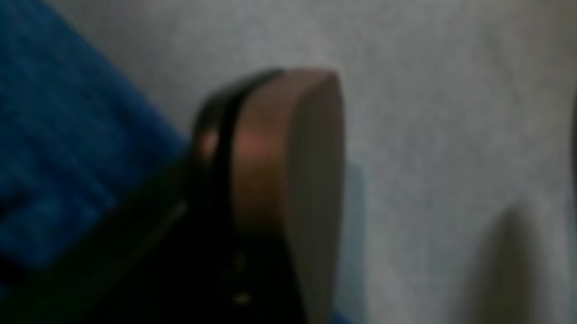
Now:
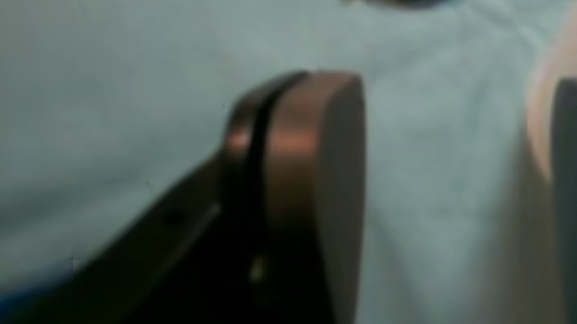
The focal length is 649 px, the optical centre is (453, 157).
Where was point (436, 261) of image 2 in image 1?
out of view
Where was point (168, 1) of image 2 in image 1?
out of view
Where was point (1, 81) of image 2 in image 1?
out of view
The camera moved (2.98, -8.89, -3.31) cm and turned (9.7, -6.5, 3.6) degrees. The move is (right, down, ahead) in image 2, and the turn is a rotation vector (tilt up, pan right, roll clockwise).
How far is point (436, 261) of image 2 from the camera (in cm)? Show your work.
Match in image 1: out of view, so can't triangulate
Estimated depth ≈ 19.1 cm
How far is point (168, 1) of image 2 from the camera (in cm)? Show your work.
Match in image 1: out of view, so can't triangulate
Estimated depth ≈ 22.1 cm
